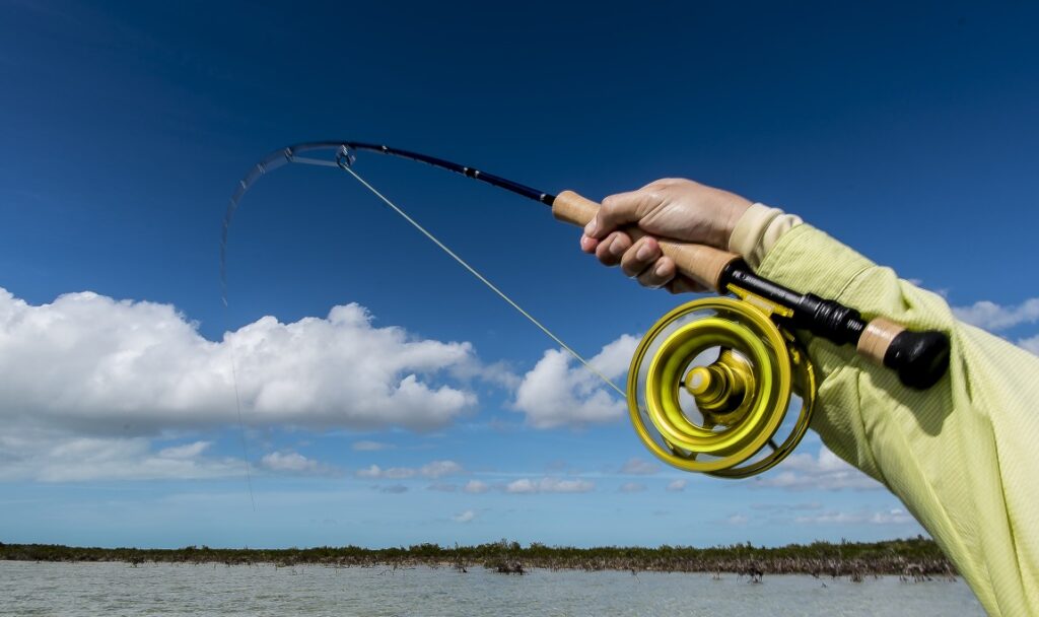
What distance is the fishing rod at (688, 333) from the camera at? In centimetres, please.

91.7

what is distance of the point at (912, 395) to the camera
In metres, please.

0.716

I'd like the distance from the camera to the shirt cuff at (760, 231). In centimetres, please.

85.9

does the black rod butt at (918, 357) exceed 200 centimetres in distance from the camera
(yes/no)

no

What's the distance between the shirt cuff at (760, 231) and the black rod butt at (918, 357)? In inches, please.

8.8

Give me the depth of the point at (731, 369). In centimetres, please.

88.8

